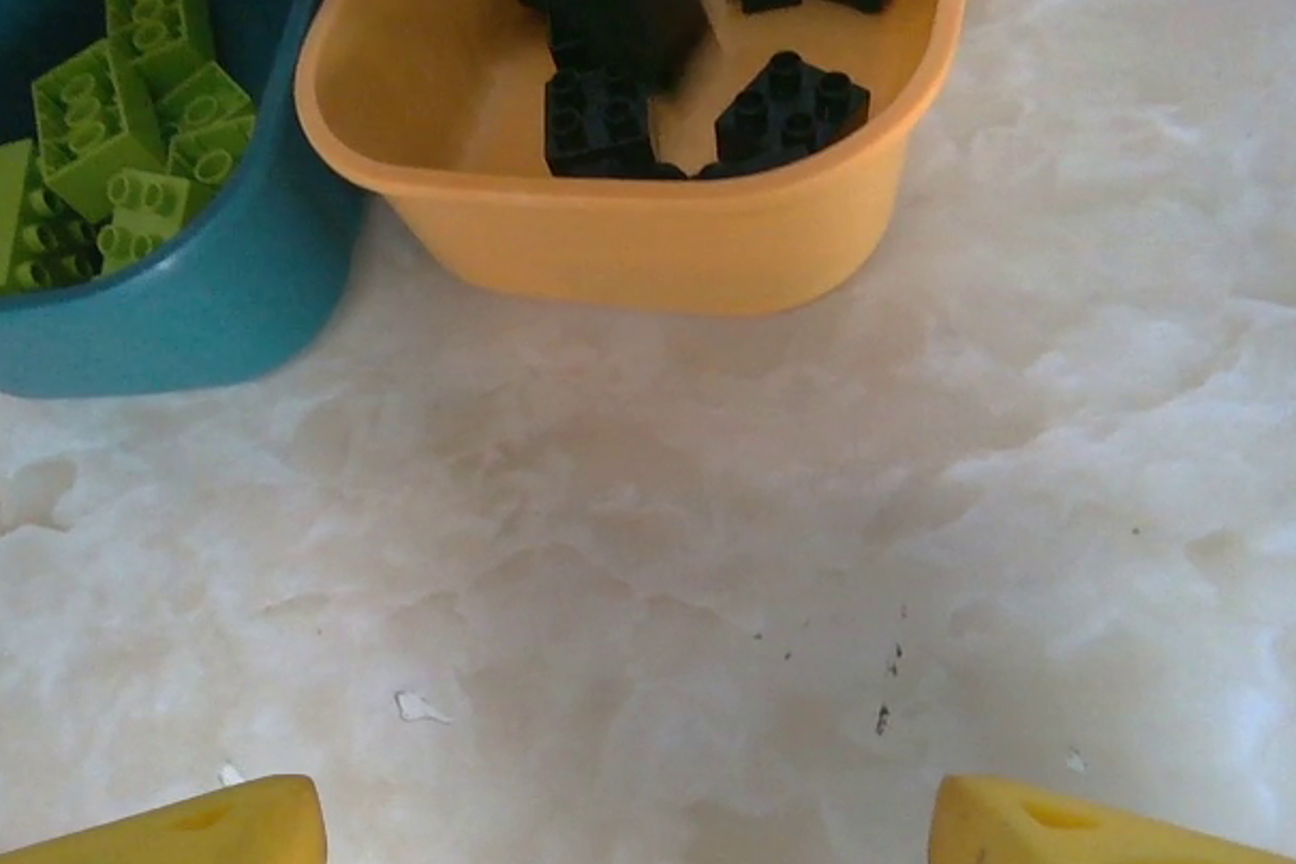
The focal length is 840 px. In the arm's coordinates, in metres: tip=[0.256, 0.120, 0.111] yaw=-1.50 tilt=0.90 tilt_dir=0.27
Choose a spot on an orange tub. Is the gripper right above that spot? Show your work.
Orange tub: at (420, 80)
Where the gripper would land: (735, 847)
Offset right in the image ≈ -0.081 m
Offset up in the image ≈ 0.218 m
Image right, in the arm's axes = (cos(yaw), sin(yaw)) = (cos(-1.50), sin(-1.50)) = (0.071, -0.997)
Image up, in the arm's axes = (-sin(yaw), cos(yaw)) = (0.997, 0.071)
Move = offset right × image right + offset up × image up = -0.081 × (0.071, -0.997) + 0.218 × (0.997, 0.071) = (0.212, 0.096) m
New position = tip + move = (0.256, 0.120) + (0.212, 0.096) = (0.468, 0.216) m
Distance to move = √(0.212² + 0.096²) = 0.233 m
Lined up (within 0.02 m)? 0.233 ≥ 0.02, so no
